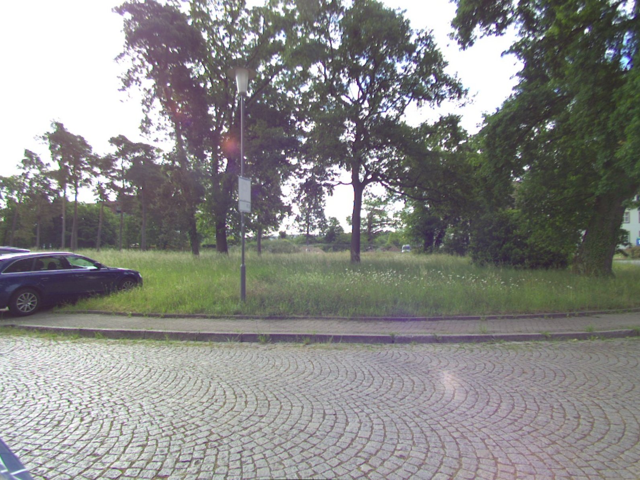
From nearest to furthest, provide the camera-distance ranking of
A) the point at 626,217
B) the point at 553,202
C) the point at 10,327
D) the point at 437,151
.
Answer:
the point at 10,327, the point at 626,217, the point at 553,202, the point at 437,151

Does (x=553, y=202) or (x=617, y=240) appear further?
(x=553, y=202)

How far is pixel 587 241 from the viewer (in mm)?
19506

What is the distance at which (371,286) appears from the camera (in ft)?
31.9

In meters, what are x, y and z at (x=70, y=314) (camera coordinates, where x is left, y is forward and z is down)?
(5.73, 8.94, 1.67)

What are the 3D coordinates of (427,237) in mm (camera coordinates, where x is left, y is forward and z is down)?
(-13338, 50408, -347)

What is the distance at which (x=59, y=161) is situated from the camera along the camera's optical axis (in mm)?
59303

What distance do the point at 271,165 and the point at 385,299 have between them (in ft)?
53.4

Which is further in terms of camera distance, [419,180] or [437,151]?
[419,180]

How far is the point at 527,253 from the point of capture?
75.1ft

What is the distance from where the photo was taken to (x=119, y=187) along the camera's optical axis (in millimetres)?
64713

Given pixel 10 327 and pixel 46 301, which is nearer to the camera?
pixel 10 327

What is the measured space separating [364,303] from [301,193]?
669 inches

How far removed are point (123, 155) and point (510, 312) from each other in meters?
67.0

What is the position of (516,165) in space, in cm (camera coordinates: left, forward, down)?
(-714, 1488, -264)

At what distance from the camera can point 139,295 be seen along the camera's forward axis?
32.1 ft

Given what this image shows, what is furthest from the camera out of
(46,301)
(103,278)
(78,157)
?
(78,157)

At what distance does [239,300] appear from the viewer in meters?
9.04

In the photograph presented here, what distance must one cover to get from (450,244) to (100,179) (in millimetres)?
67646

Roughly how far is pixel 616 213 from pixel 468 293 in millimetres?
10323

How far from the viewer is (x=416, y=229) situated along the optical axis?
49184 millimetres

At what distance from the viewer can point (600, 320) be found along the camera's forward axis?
8408 mm

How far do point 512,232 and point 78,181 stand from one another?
62107 millimetres
